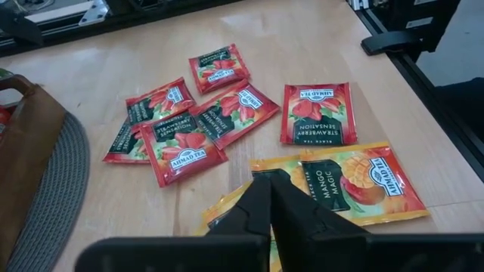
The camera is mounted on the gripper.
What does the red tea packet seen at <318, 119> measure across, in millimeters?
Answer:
Around 64 millimeters, I'd say.
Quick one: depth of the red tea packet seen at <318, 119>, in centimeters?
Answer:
Around 22.6 centimeters.
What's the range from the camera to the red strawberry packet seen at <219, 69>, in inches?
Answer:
Depth: 11.7 inches.
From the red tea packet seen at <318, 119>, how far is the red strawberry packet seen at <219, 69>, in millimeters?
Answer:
Just about 140 millimeters.
